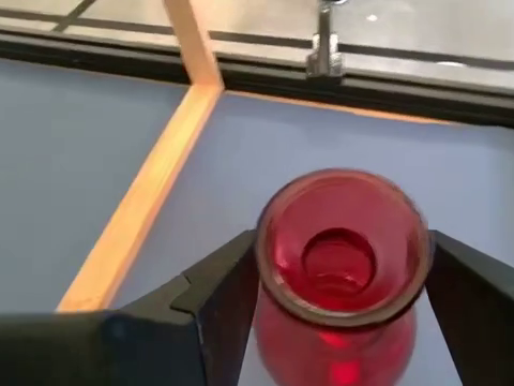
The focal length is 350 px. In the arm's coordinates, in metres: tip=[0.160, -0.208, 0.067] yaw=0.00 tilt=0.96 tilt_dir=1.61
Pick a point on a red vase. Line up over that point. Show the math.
Red vase: at (339, 257)
Where the gripper would land: (341, 249)
Offset right in the picture ≈ 0.000 m
Offset up in the picture ≈ -0.002 m
Picture right, in the arm's axes = (cos(yaw), sin(yaw)) = (cos(0.00), sin(0.00)) = (1.000, 0.000)
Picture up, in the arm's axes = (-sin(yaw), cos(yaw)) = (0.000, 1.000)
Move = offset right · picture right + offset up · picture up = 0.000 · (1.000, 0.000) + (-0.002) · (0.000, 1.000) = (0.000, -0.002) m
Target = tip + move = (0.160, -0.208) + (0.000, -0.002) = (0.160, -0.210) m
Length of the move = √(0.000² + (-0.002)²) = 0.002 m
Lined up to begin with (within 0.02 m)? 0.002 < 0.02, so yes
